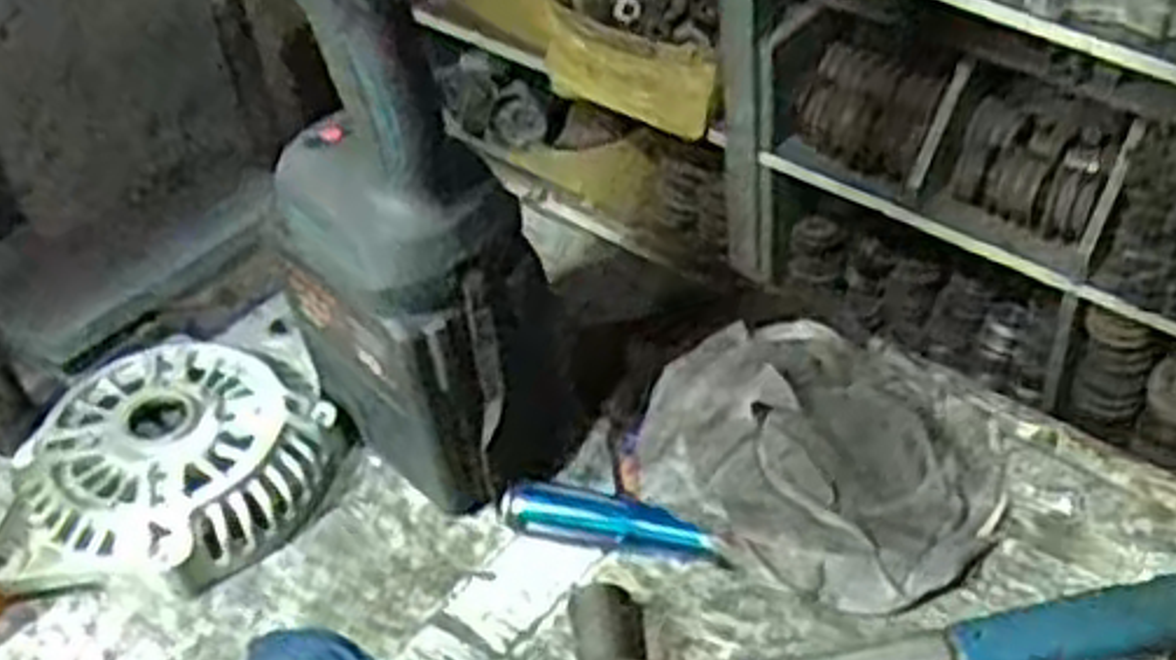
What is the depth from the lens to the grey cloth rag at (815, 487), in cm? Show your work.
Opposite edges: (655, 382), (990, 550)
Physical span across the line of sight ≈ 17.9 cm
Apparent span = sqrt((990 - 655)^2 + (550 - 382)^2) = 375 px
Focal length ≈ 1360 px
Distance = focal length * physical span / apparent span = 1360 * 17.9 / 375 = 64.9 cm
